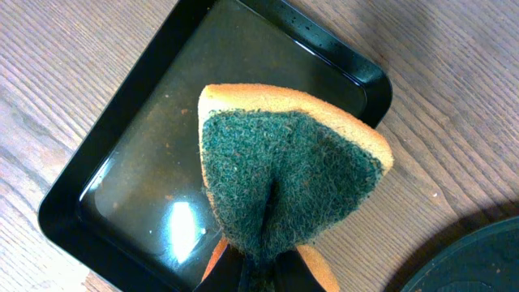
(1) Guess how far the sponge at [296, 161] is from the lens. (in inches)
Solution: 2.9 inches
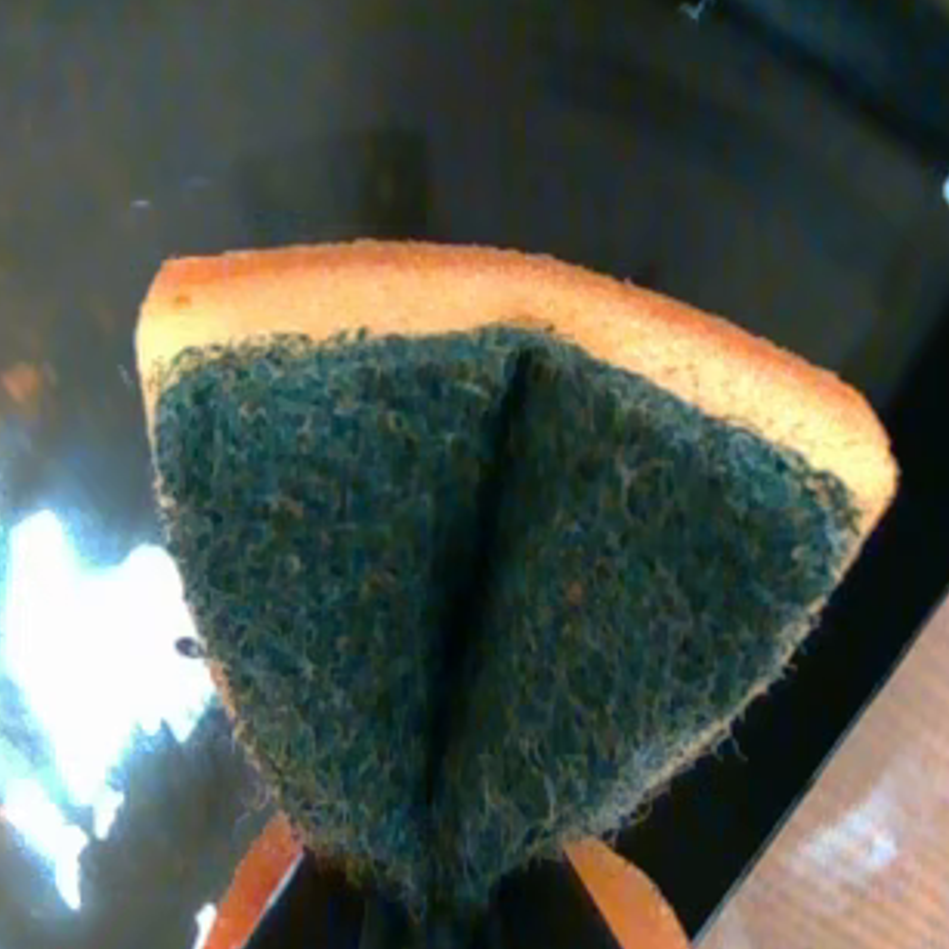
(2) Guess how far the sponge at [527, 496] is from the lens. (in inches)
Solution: 2.9 inches
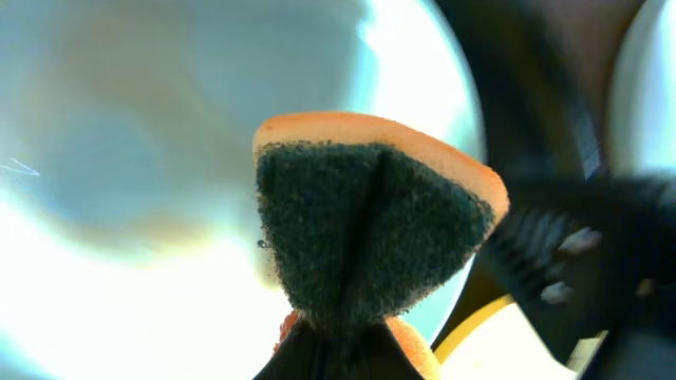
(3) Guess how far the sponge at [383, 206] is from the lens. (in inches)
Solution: 2.7 inches
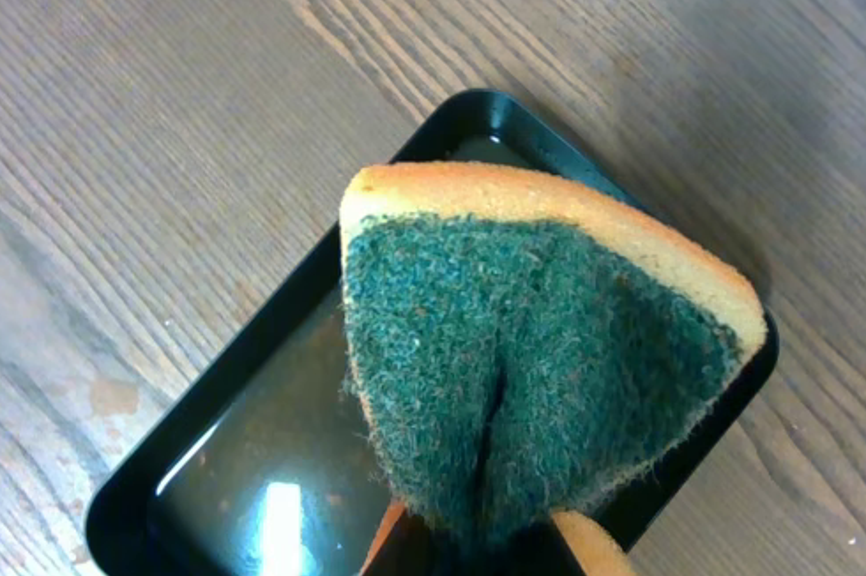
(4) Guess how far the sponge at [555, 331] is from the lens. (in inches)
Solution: 2.9 inches
